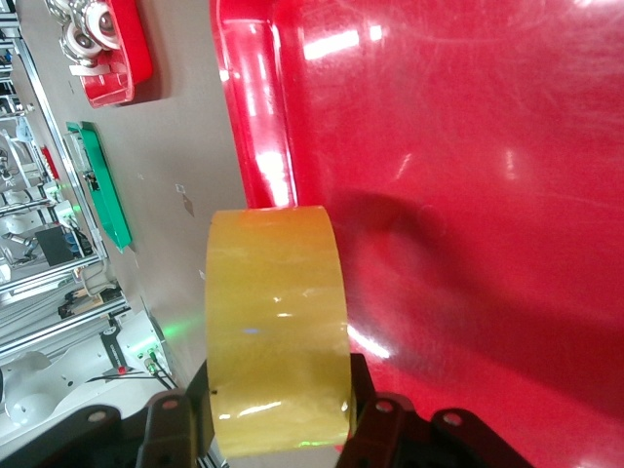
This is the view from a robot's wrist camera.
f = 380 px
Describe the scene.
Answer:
A black gripper holds a roll of yellow tape beside a large, shiny red tray. On the grey surface beyond are a smaller red tray with metallic and white parts in it and a green tray. White robotic equipment and metal framing run along the left side.
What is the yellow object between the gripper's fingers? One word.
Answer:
Tape
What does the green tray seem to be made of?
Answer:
It seems to be made of plastic.
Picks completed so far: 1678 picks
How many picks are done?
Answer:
1678 picks have been completed so far.
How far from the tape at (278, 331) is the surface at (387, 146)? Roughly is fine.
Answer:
roughly 4in
